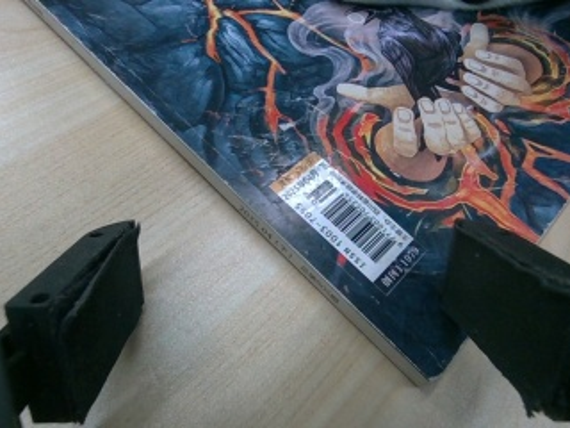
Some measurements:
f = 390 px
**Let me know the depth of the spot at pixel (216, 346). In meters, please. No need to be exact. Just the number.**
0.10

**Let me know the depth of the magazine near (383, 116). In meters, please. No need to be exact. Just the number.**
0.13

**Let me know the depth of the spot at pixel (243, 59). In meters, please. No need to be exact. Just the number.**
0.14

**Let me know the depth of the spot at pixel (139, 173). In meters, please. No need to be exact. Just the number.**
0.12

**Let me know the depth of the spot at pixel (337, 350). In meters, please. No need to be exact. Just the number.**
0.10

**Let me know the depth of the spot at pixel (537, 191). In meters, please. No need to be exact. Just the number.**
0.13

